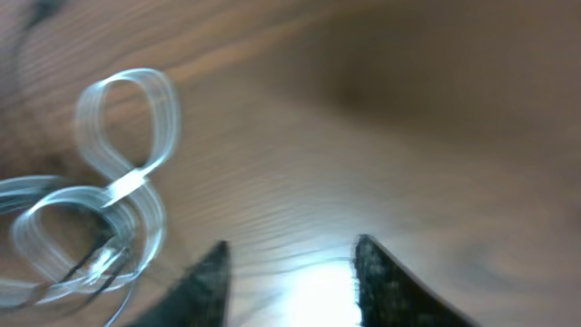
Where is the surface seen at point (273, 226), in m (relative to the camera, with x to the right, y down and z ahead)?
(-0.011, 0.050, 0.228)

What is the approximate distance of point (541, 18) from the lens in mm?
188

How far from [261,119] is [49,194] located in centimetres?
21.3

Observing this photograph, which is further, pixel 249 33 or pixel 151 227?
pixel 151 227

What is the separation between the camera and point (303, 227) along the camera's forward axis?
223 mm

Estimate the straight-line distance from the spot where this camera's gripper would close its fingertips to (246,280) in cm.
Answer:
15.5

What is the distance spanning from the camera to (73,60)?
25.7 cm

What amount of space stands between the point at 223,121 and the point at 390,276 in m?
0.189

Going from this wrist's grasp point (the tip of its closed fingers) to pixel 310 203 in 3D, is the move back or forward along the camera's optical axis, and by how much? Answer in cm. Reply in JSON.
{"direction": "forward", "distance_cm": 12.7}

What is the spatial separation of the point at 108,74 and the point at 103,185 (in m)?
0.096

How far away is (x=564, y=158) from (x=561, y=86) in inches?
1.81

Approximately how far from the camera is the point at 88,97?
0.839ft

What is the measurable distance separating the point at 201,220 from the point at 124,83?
0.133 metres

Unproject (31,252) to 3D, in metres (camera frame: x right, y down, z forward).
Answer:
(-0.242, 0.085, 0.275)

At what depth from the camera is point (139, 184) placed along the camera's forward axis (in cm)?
25.0

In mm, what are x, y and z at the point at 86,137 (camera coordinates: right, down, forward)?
(-178, -22, 258)

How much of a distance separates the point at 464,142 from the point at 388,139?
50 mm

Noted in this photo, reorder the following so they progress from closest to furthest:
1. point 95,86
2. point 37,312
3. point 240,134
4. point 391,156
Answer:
point 391,156 < point 240,134 < point 95,86 < point 37,312

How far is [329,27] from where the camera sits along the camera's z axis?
0.214 m

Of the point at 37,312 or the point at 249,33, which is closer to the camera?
the point at 249,33

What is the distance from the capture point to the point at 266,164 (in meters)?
0.227

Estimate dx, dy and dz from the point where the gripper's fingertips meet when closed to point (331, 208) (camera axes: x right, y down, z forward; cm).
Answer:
(3.3, -0.1, 12.4)

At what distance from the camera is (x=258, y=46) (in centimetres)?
22.5

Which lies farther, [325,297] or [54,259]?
[54,259]

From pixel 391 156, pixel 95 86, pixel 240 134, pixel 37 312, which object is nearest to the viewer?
pixel 391 156

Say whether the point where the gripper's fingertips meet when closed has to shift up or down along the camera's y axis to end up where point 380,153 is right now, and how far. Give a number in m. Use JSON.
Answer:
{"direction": "up", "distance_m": 0.041}

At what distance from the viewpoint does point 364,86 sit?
211 millimetres
